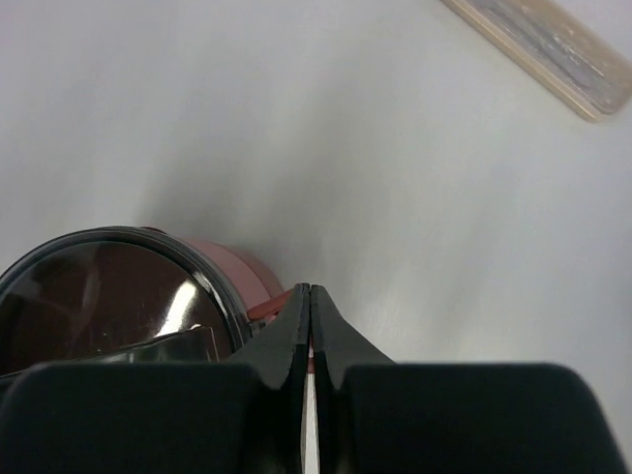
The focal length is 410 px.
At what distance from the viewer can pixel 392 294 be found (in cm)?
35.7

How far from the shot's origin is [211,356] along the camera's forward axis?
0.610 ft

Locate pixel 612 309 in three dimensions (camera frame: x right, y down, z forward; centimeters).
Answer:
(25.6, 6.3, 34.5)

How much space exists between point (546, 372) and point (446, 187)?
345 millimetres

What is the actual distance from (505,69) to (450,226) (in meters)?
0.150

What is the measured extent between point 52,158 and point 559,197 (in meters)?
0.469

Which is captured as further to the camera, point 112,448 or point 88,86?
point 88,86

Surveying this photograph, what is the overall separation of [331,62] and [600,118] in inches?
9.56

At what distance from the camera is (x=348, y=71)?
1.224 ft

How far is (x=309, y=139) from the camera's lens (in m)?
0.371

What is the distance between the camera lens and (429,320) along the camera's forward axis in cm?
35.4

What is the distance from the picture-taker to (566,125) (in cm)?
35.8

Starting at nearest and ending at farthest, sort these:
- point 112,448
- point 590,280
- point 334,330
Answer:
point 112,448, point 334,330, point 590,280

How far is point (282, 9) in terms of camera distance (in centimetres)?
38.1

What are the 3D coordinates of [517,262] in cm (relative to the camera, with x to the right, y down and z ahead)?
(17.6, 2.2, 35.3)

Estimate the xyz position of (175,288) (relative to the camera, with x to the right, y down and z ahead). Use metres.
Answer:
(-0.068, 0.025, 0.194)

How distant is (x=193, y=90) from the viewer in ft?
1.249

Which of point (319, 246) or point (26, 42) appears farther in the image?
point (26, 42)

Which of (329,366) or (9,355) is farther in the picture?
(9,355)

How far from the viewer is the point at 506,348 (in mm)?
349

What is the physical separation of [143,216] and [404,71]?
0.904ft

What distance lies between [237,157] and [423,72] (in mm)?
187

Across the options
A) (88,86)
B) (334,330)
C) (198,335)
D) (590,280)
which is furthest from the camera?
(88,86)
